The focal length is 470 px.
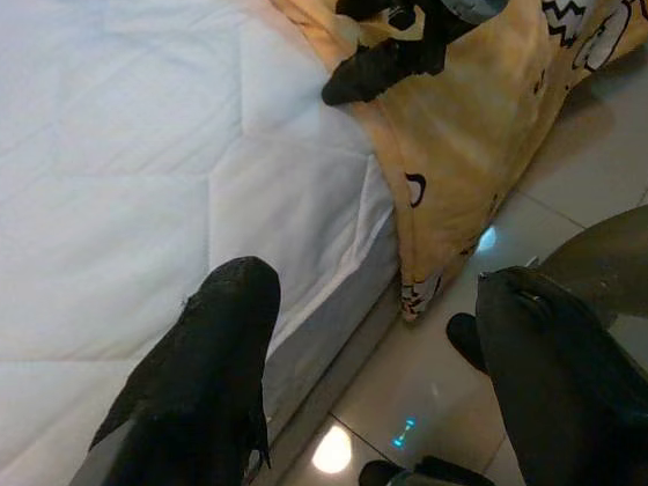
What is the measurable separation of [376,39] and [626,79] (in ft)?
2.890

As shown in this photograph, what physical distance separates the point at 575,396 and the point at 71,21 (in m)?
0.356

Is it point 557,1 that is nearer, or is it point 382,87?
point 382,87

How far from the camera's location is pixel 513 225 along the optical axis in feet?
2.723

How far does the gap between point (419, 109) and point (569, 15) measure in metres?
0.216

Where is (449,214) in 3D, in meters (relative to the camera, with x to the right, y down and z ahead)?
(0.114, -0.026, 0.419)

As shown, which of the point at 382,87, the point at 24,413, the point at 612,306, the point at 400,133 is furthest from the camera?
the point at 612,306

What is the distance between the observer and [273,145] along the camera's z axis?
0.958 ft

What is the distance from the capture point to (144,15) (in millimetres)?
312

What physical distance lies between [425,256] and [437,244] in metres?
0.020

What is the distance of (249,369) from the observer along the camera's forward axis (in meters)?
0.080

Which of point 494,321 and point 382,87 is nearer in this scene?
point 494,321

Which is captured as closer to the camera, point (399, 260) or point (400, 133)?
point (400, 133)

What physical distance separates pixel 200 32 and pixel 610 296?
37.5 centimetres

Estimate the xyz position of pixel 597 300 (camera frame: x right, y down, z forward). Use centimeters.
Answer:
(23.9, 5.0, 39.9)

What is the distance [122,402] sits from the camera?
0.212 feet

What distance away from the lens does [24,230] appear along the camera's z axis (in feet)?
0.844

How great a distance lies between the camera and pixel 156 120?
0.282 metres

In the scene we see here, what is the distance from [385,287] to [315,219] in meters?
0.242

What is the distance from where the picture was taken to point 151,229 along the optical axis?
0.864 feet

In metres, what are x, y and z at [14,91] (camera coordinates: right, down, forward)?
(-0.188, -0.092, 0.288)

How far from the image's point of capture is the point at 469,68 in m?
0.351

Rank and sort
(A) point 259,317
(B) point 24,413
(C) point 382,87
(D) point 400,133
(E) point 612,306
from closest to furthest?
(A) point 259,317, (B) point 24,413, (C) point 382,87, (D) point 400,133, (E) point 612,306
